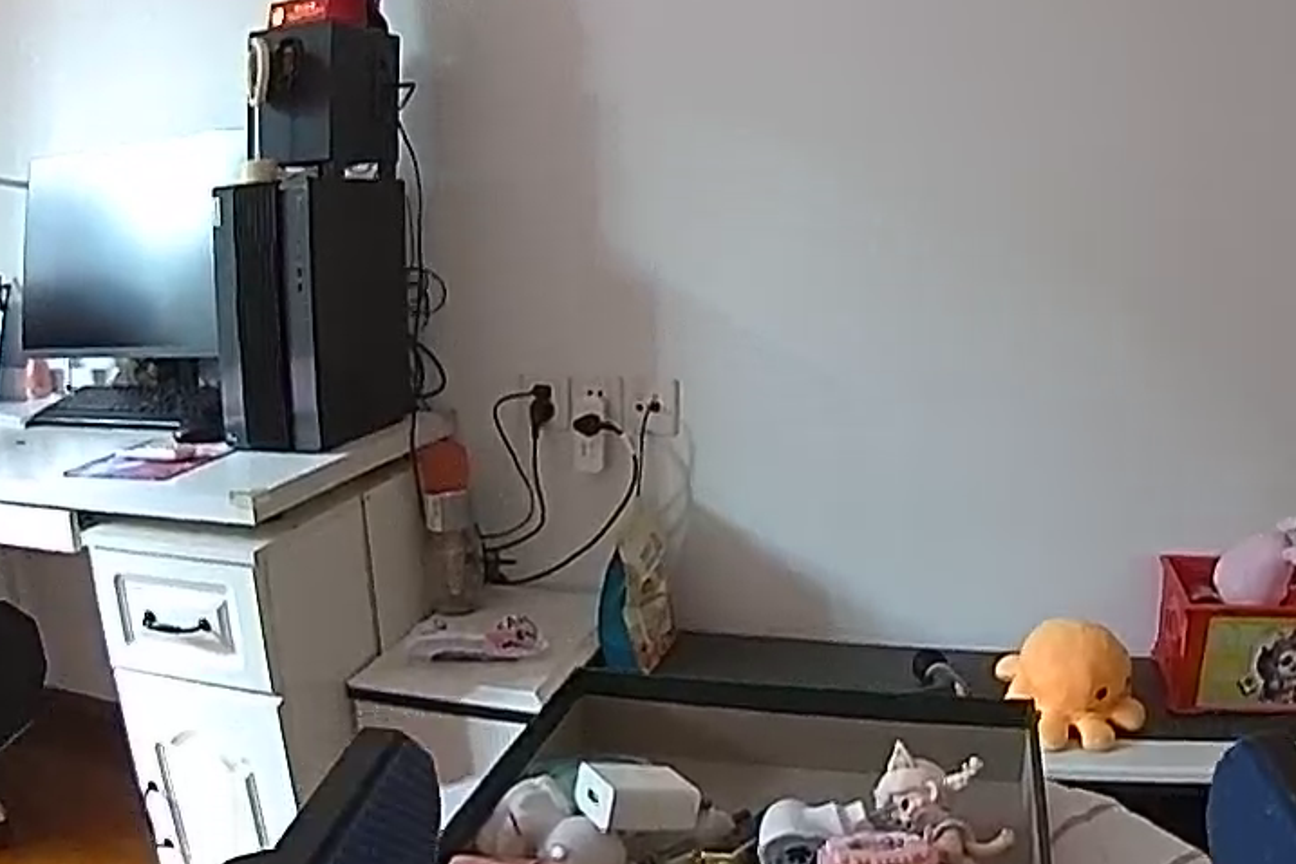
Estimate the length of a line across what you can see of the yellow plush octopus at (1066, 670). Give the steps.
Actual span ≈ 17.8 cm
Opposite edges: (1038, 625), (1111, 744)
Apparent span = √((1111 - 1038)² + (744 - 625)²) = 140 px
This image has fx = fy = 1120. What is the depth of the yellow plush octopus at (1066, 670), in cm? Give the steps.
Distance from the camera = focal length × actual span / apparent span = 1120 × 17.8 / 140 = 142.4 cm
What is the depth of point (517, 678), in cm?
139.5
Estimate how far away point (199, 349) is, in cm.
157.0
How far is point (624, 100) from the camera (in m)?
1.581
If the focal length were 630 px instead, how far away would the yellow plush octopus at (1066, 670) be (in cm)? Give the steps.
Distance from the camera = focal length × actual span / apparent span = 630 × 17.8 / 140 = 80.1 cm
